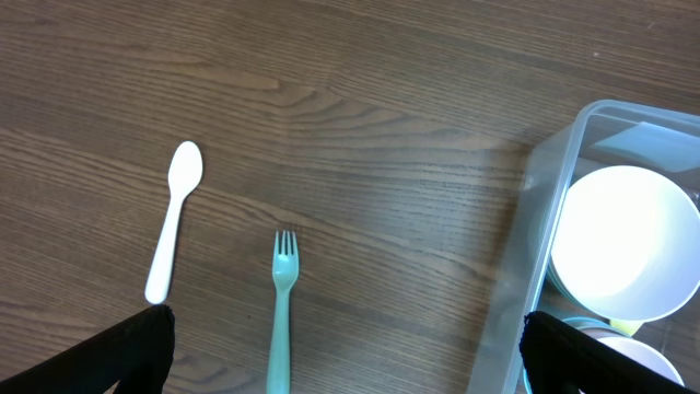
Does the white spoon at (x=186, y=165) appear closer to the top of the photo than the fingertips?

Yes

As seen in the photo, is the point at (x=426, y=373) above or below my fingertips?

Below

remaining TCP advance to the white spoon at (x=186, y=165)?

0.255 meters

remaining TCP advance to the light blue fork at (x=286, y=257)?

0.208 meters

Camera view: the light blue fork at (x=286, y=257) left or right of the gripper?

Left

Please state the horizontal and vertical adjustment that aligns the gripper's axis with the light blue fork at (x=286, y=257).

0.062 meters left; 0.127 meters down

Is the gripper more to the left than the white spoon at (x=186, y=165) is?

No

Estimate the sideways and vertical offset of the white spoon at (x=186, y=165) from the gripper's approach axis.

0.162 meters left; 0.052 meters down

